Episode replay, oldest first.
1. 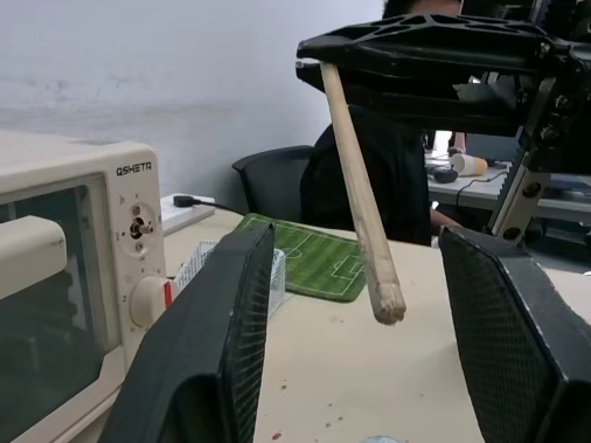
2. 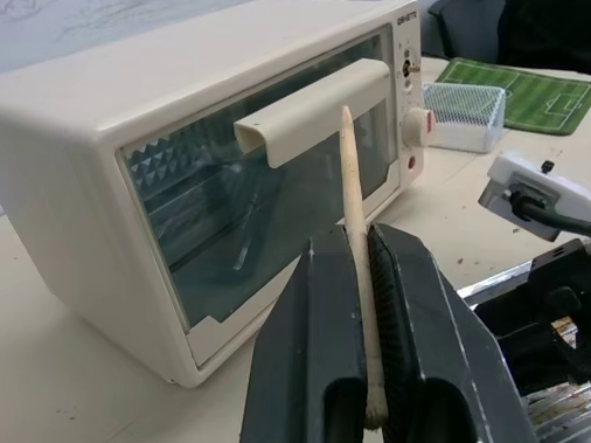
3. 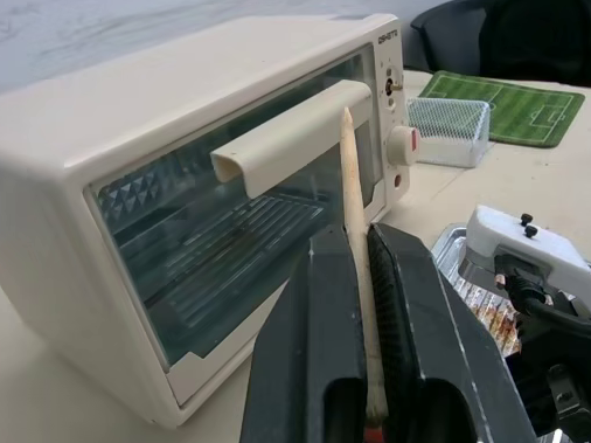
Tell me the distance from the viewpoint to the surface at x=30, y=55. 546 mm
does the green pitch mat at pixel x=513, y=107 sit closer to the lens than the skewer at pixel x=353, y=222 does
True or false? False
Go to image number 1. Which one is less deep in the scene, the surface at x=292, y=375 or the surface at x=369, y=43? The surface at x=369, y=43
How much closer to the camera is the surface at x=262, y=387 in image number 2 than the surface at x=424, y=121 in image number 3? 532 mm
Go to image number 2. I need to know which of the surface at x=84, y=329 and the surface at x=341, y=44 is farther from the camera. The surface at x=84, y=329
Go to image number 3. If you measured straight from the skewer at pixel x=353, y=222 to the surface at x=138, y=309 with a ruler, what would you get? 188 mm
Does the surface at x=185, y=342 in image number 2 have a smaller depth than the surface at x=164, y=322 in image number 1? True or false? False
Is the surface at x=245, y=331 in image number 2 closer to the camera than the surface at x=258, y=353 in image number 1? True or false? False
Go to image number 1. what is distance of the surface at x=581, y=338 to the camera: 60 mm
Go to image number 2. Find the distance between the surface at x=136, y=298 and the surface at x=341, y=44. 229 mm
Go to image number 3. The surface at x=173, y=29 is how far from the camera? 663 mm
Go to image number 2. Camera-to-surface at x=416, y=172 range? 460 mm
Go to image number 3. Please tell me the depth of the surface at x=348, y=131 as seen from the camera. 162 mm
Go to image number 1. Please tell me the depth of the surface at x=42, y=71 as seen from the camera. 665 mm
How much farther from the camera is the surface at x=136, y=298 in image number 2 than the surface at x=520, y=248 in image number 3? 98 mm
